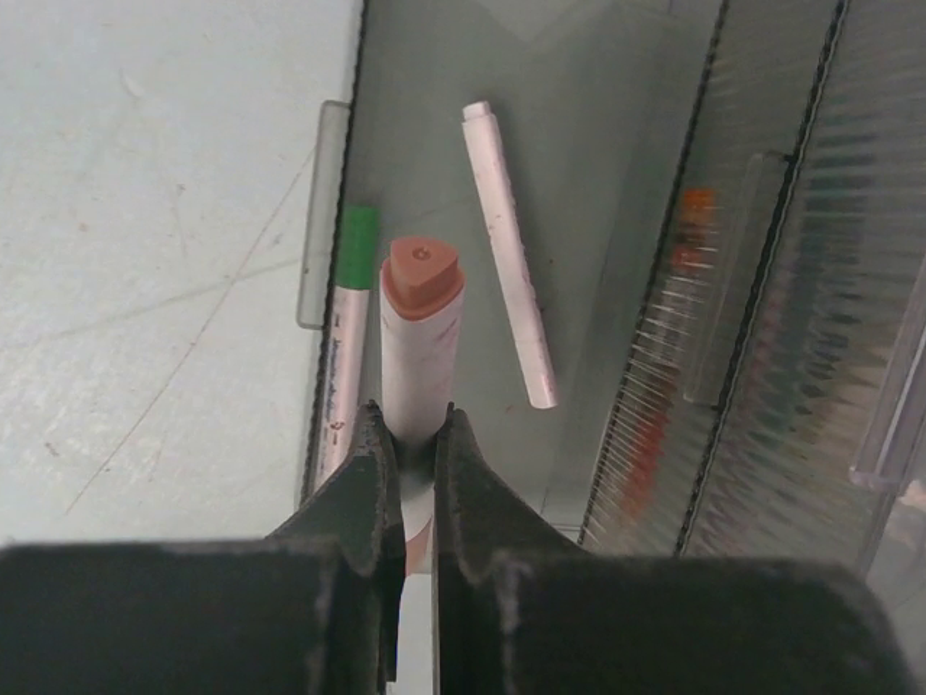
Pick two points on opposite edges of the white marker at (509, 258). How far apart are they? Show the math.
Physical span ≈ 12.2 cm
Edge pixels: (474, 103), (543, 408)
Span in the image = √((543 − 474)² + (408 − 103)²) = 313 px
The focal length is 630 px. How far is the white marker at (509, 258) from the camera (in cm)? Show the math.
Distance = focal length × physical span / span in the image = 630 × 12.2 / 313 = 24.6 cm
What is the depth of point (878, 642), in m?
0.031
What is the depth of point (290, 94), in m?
0.229
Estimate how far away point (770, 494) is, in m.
0.143
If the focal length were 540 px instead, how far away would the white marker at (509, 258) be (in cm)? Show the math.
Distance = focal length × physical span / span in the image = 540 × 12.2 / 313 = 21.0 cm
